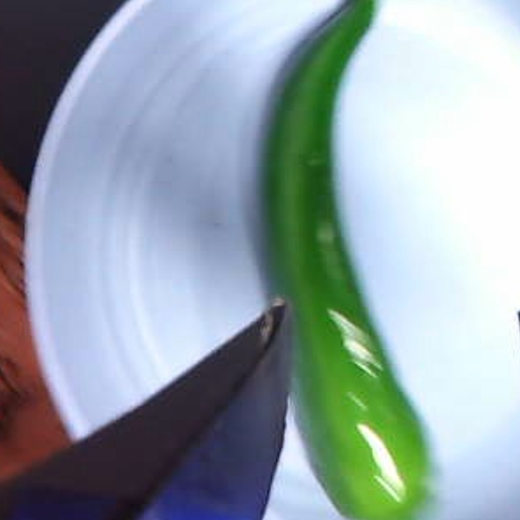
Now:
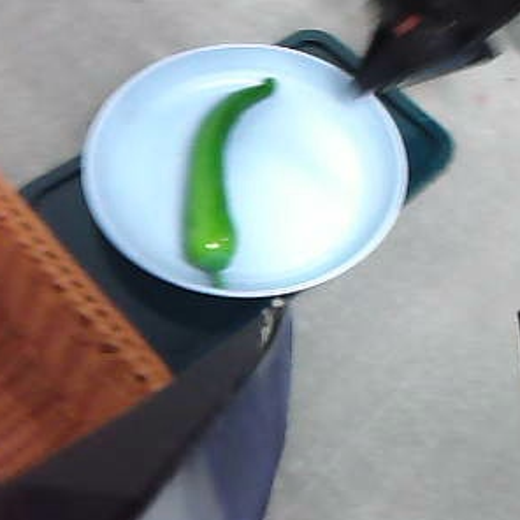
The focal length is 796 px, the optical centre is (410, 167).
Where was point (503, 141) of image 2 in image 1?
out of view
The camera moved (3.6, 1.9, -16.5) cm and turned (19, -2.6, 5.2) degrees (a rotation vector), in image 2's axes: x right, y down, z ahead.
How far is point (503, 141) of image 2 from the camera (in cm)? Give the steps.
In image 1: out of view, so can't triangulate
Estimated depth ≈ 60.2 cm
